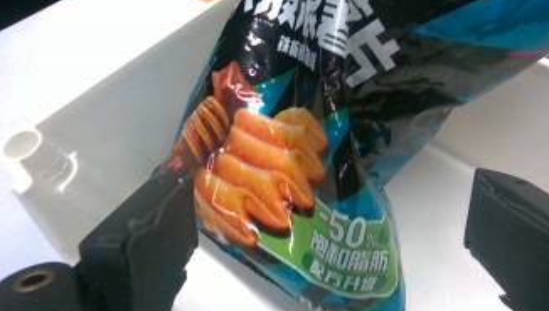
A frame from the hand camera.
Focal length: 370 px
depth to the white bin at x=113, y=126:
8 inches
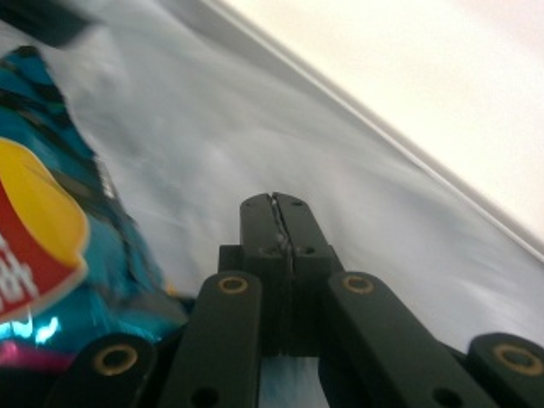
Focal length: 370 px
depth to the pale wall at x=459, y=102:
8 inches
